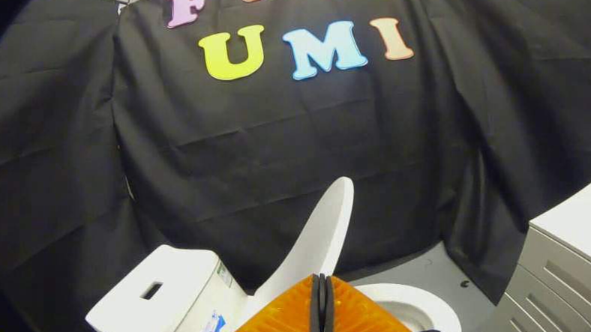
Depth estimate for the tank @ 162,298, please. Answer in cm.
35.3cm
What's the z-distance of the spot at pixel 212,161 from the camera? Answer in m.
1.110m
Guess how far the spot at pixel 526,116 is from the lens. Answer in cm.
66.4cm
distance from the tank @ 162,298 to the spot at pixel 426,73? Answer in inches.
57.7in
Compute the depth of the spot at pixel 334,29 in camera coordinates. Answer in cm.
106.8cm
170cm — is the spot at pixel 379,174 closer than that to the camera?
Yep
